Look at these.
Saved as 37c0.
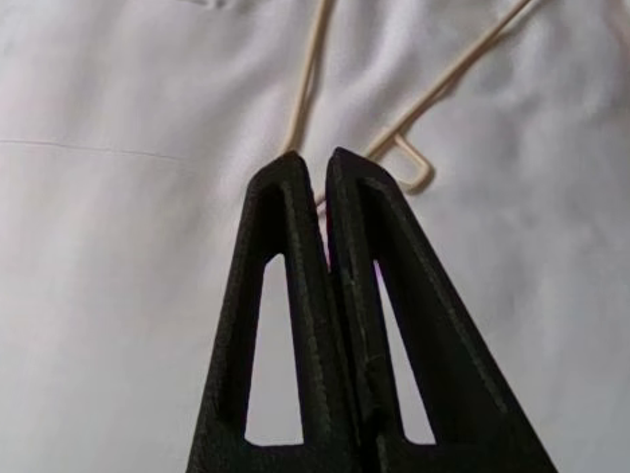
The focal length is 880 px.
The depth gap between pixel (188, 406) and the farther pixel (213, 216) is 0.049 m.
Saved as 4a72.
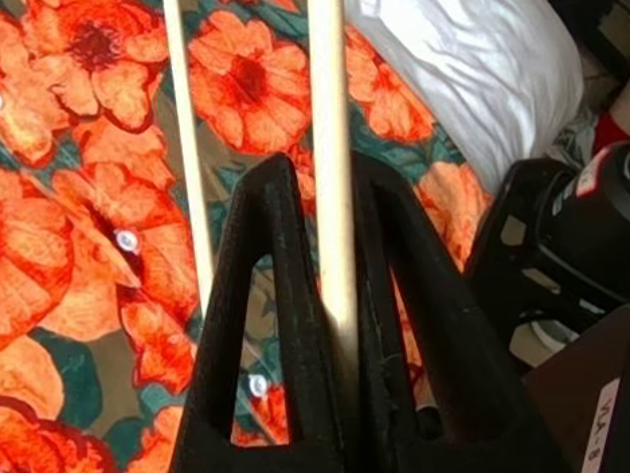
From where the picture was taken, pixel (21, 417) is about 0.396 m away.
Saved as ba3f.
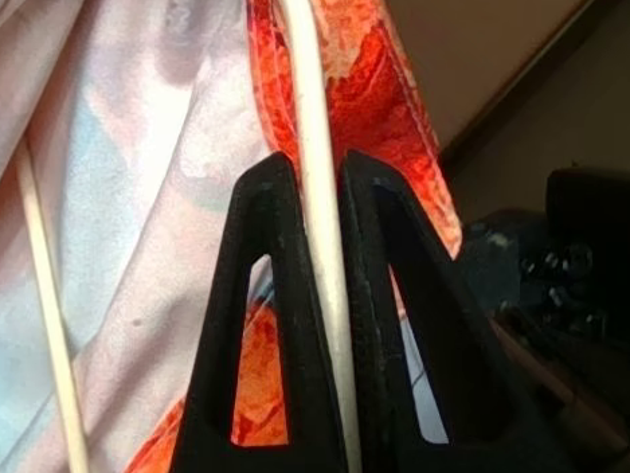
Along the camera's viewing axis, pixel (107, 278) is 0.166 m out.
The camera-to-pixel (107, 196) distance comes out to 0.163 m.
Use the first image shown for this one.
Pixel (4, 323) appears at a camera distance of 0.293 m.
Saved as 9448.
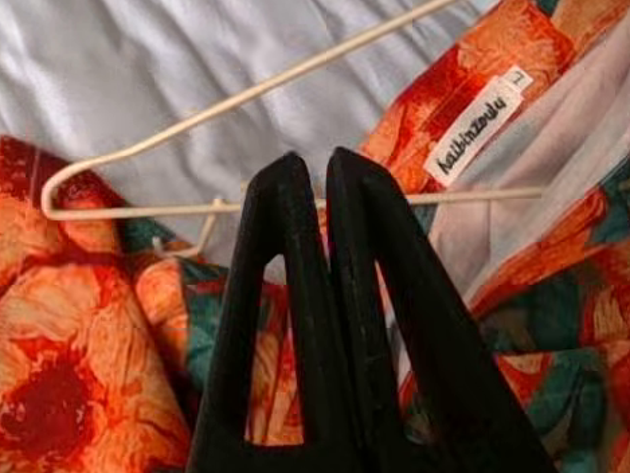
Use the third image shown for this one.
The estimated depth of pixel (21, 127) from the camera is 0.158 m.
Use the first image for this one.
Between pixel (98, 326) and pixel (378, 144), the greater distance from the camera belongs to pixel (378, 144).
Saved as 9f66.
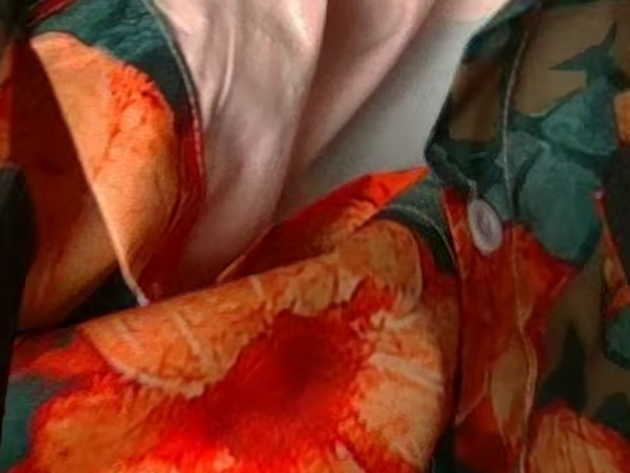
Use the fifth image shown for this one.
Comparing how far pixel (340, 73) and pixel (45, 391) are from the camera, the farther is pixel (340, 73).
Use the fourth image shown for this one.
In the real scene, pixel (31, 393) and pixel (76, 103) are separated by 0.134 m, point to point.
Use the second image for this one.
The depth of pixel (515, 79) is 0.748 m.
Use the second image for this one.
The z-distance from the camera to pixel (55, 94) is 0.480 m.
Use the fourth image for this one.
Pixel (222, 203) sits 0.389 m from the camera.
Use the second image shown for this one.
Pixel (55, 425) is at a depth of 0.406 m.
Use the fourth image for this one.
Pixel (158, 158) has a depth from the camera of 0.382 m.
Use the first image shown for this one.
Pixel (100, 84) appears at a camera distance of 0.367 m.
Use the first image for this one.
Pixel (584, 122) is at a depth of 0.406 m.
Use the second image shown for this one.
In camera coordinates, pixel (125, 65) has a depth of 0.515 m.
